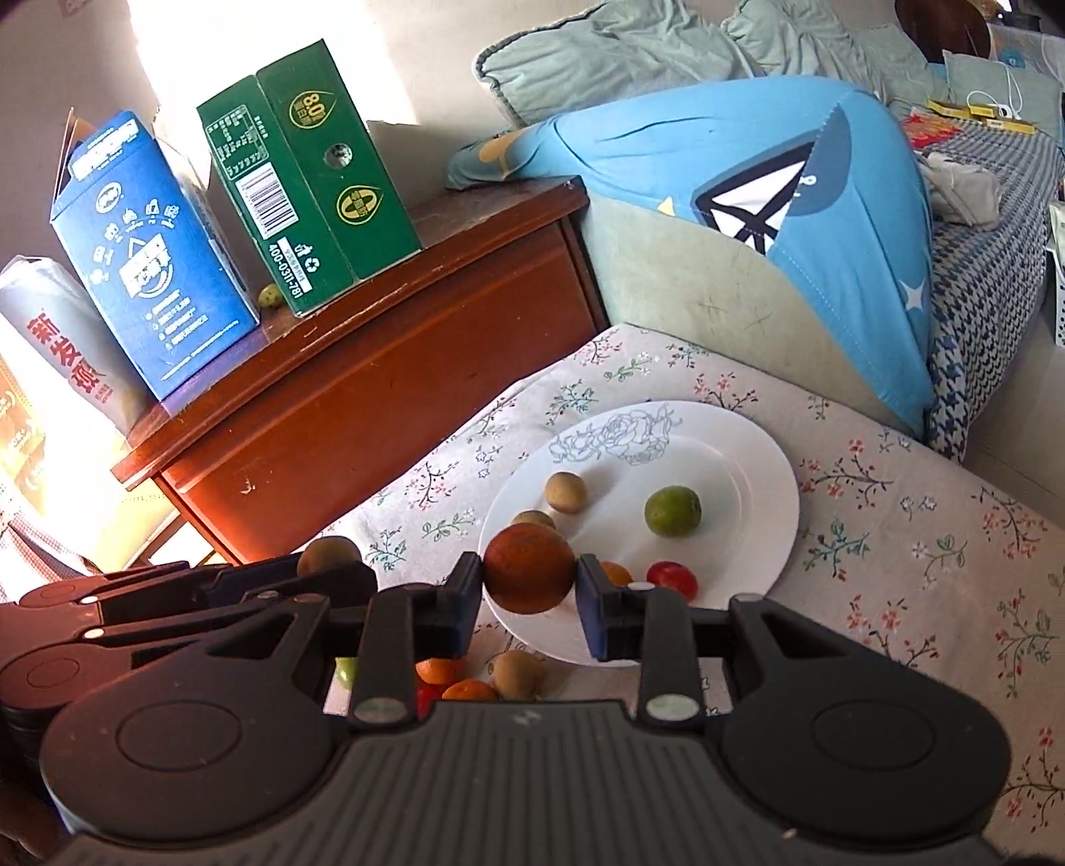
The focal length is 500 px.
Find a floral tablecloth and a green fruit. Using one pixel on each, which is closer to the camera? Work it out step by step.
Floral tablecloth: pixel (898, 533), depth ≈ 21.3 cm
Green fruit: pixel (673, 511), depth ≈ 26.6 cm
Depths: 21.3 < 26.6
Answer: floral tablecloth
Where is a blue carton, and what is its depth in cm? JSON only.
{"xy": [156, 266], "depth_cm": 34.6}
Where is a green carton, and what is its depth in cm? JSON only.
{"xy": [312, 179], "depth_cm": 30.1}
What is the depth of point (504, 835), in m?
0.037
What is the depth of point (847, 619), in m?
0.198
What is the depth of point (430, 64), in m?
0.620
